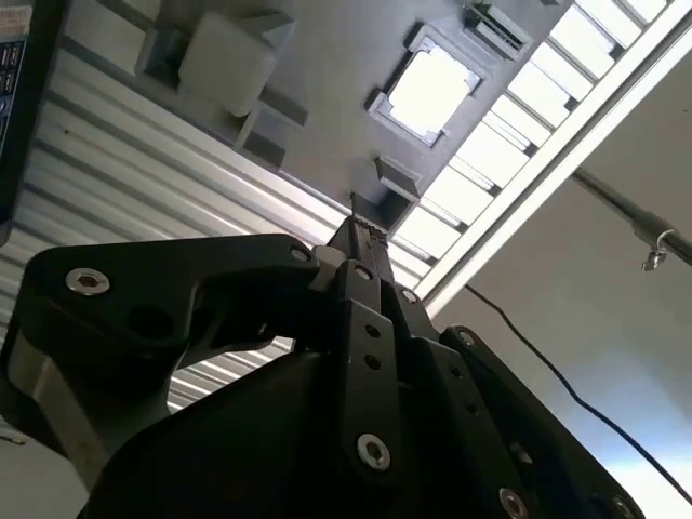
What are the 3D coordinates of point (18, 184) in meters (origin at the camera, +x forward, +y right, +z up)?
(0.316, -0.244, 0.056)

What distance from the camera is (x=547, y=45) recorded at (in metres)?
0.286

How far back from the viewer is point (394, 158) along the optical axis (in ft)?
1.044

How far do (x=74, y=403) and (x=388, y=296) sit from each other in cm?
7.8

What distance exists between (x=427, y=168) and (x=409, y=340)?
24.1cm

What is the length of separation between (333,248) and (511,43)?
8.05 inches

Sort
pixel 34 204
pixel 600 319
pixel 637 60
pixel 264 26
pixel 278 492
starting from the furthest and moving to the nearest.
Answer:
pixel 600 319 > pixel 34 204 > pixel 637 60 > pixel 264 26 > pixel 278 492

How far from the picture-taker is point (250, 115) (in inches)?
10.33

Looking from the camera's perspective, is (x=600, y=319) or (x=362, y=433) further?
(x=600, y=319)

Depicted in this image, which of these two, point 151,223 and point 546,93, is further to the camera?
point 151,223

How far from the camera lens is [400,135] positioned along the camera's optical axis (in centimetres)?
29.8

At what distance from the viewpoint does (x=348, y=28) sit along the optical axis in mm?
273

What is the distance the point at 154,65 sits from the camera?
25.7 cm

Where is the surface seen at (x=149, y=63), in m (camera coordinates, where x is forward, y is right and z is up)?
(0.250, -0.115, 0.115)

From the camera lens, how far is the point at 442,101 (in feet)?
0.927

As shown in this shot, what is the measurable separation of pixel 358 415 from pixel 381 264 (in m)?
0.072

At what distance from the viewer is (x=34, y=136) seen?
0.304m
